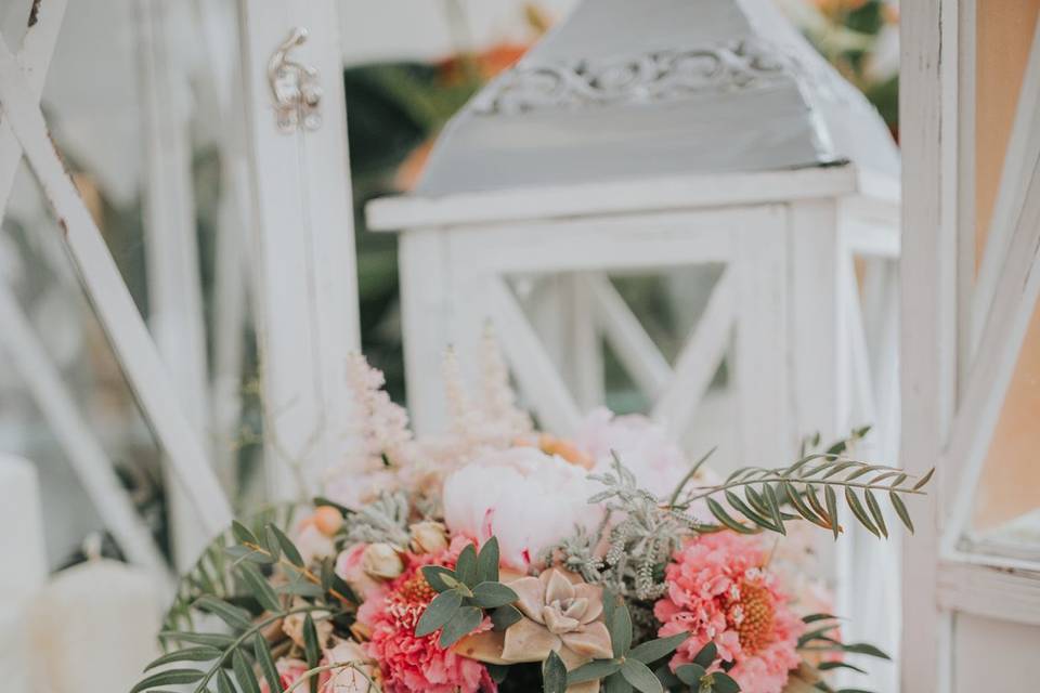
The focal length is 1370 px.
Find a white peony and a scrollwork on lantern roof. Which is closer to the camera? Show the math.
White peony: at (520, 501), depth ≈ 67.5 cm
Scrollwork on lantern roof: at (639, 77), depth ≈ 85.5 cm
Depths: 67.5 < 85.5
Answer: white peony
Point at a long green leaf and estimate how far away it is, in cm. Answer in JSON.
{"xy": [185, 656], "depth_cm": 69.3}
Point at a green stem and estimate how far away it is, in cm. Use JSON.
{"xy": [795, 481], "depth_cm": 66.3}
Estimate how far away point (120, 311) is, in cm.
82.5
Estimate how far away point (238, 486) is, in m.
0.909
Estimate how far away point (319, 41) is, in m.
0.865
